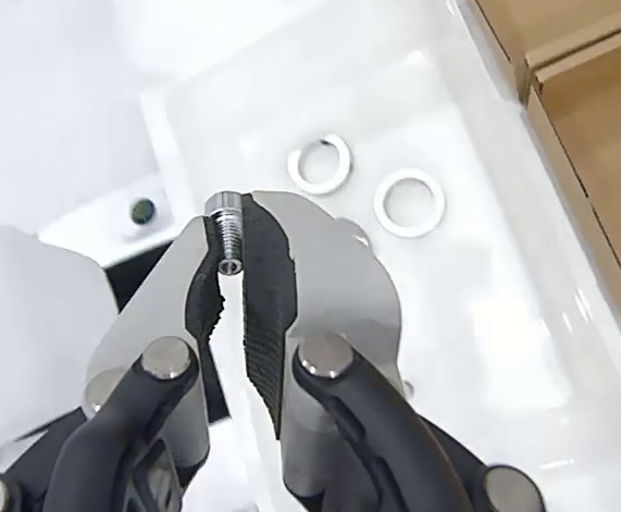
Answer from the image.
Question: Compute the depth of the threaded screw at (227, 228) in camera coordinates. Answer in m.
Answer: ~0.125 meters

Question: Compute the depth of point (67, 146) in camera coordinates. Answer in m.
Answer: ~1.455 meters

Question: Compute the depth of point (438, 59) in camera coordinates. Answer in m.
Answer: ~0.392 meters

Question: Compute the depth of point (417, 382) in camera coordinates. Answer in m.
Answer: ~0.383 meters

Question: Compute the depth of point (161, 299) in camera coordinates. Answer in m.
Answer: ~0.101 meters

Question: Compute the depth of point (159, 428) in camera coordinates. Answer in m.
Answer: ~0.080 meters

